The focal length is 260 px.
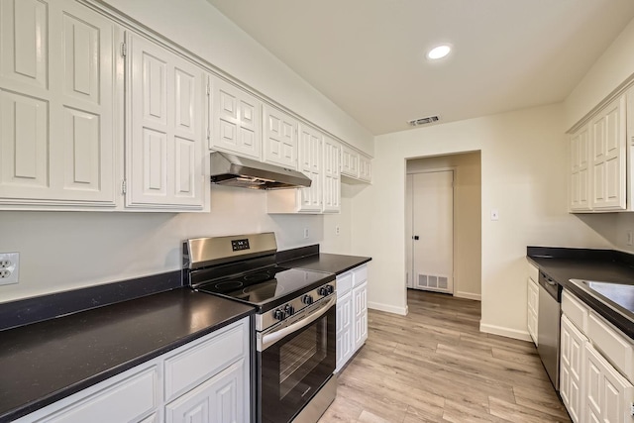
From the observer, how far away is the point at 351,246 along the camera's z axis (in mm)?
3996

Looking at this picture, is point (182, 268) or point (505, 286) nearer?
point (182, 268)

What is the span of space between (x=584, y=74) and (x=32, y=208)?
3679 mm

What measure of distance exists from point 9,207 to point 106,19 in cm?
84

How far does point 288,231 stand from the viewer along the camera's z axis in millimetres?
2648

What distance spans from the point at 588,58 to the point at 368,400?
3072 mm

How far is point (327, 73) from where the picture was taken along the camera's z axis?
2207mm

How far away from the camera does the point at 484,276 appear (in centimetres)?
312

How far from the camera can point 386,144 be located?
148 inches

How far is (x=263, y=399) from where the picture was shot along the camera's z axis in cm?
134

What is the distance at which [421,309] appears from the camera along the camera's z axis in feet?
12.6

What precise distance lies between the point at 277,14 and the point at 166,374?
1.90 metres

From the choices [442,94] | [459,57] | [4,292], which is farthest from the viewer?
[442,94]

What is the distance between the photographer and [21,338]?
981 millimetres

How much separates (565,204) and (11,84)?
4.11 metres

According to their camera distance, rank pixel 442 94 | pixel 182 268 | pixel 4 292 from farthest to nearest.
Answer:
1. pixel 442 94
2. pixel 182 268
3. pixel 4 292

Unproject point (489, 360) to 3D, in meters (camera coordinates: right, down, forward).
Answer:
(1.67, 1.43, 2.54)

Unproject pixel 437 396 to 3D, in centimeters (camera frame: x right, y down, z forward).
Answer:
(93, 144, 204)

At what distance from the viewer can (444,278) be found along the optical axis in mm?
4500

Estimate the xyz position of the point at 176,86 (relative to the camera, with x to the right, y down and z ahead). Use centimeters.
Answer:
(-72, -64, 135)

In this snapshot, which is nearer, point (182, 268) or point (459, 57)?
point (182, 268)

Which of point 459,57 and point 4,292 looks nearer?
point 4,292

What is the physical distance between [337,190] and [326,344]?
152 cm
